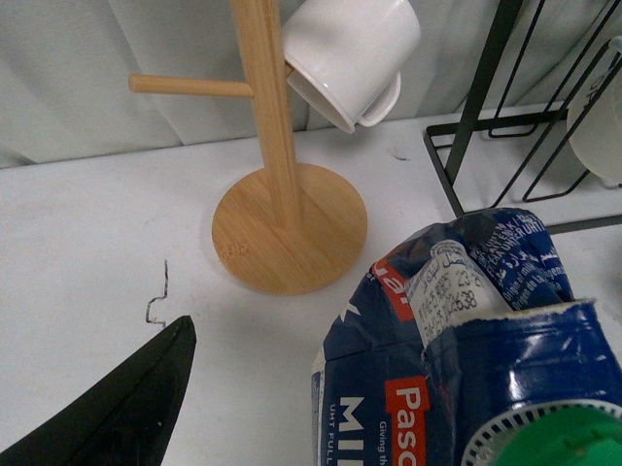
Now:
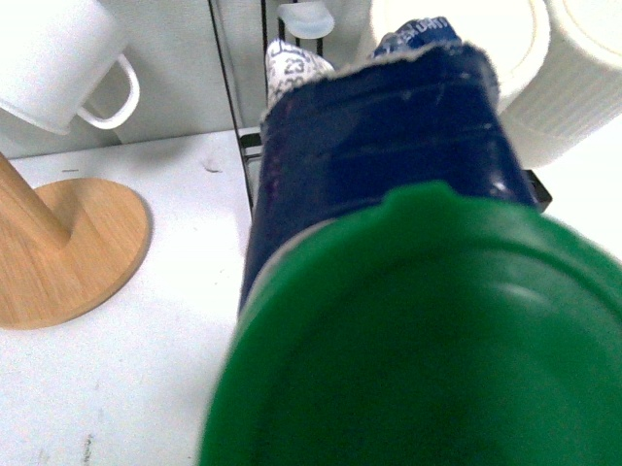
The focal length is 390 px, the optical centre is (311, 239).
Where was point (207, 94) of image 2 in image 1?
[406, 88]
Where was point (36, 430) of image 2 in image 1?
hidden
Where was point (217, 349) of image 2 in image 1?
hidden
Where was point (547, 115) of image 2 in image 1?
out of view
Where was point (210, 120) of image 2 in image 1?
[394, 110]
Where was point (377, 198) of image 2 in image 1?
moved
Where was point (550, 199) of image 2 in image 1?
out of view
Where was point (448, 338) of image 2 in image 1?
out of view
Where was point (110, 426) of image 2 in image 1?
hidden
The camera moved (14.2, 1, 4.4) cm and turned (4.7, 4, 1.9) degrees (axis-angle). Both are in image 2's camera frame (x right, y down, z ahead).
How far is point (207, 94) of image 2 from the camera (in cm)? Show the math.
Match in image 1: (406, 88)
Lens distortion: small
With the camera's turn undone = (406, 88) rotated by (-4.7, -4, -1.9) degrees = (371, 123)
Disparity in x = 371 − 207 = 164 px
Pixels from centre = 371 − 311 = 60 px
Depth = (focal length × move right − pixels from centre × move ahead) / disparity = (390 × 14.2 − 60 × 4.4) / 164 = (5538 − 264) / 164 = 5274 / 164 = 32.2 cm
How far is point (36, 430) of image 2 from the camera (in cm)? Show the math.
Match in image 1: hidden, so can't triangulate
Estimated depth ≈ 20.8 cm
